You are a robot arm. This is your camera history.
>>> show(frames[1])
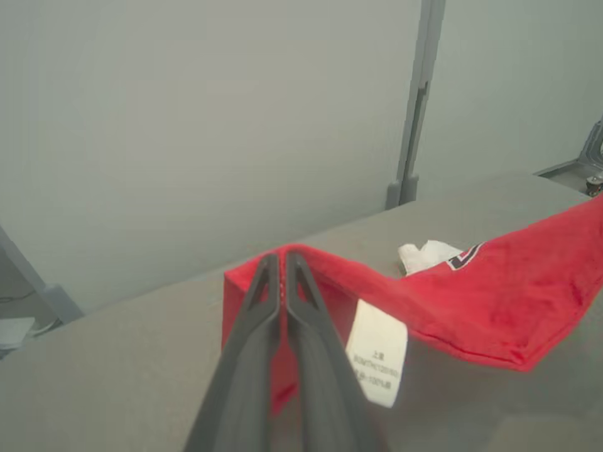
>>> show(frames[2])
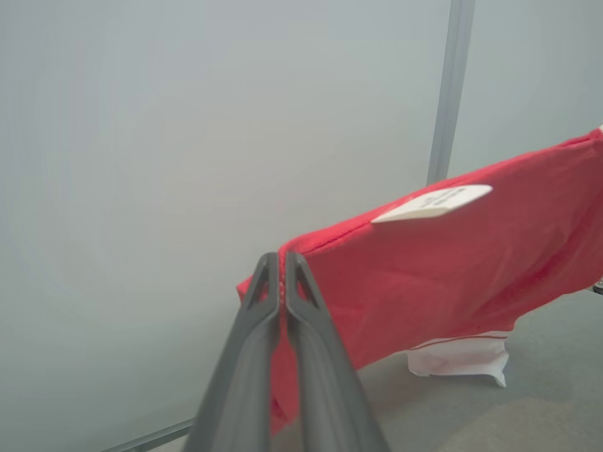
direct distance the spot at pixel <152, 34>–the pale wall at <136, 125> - 0.108 m
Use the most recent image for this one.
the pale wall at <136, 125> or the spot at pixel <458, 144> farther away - the spot at pixel <458, 144>
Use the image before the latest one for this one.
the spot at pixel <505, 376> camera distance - 0.332 m
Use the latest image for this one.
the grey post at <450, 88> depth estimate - 0.637 m
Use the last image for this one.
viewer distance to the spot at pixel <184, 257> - 0.477 m
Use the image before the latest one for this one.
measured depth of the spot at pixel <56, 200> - 0.559 m
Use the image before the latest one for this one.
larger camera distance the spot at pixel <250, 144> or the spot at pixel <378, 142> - the spot at pixel <378, 142>
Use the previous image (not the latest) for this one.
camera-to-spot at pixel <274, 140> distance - 0.683 m
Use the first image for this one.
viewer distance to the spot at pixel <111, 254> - 0.667 m
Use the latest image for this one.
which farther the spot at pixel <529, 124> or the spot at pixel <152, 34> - the spot at pixel <529, 124>
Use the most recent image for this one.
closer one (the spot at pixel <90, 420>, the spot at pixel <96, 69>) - the spot at pixel <96, 69>
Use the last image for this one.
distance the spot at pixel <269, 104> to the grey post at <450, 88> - 0.405 m
